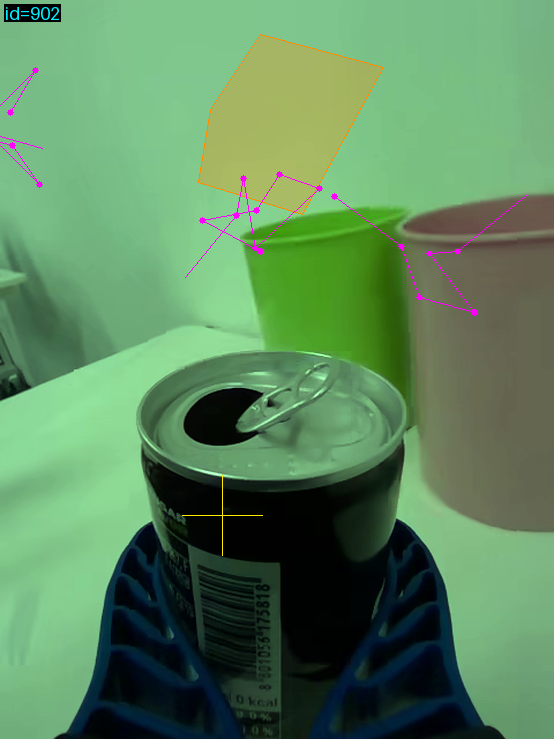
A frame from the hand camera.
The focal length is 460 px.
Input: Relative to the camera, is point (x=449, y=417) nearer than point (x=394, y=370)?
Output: yes
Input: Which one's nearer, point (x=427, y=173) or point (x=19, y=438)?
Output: point (x=427, y=173)
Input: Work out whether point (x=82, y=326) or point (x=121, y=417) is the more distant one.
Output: point (x=82, y=326)
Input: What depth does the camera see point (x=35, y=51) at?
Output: 990 mm
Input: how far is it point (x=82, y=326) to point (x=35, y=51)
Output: 778 mm
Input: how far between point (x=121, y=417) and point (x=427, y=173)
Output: 492 mm
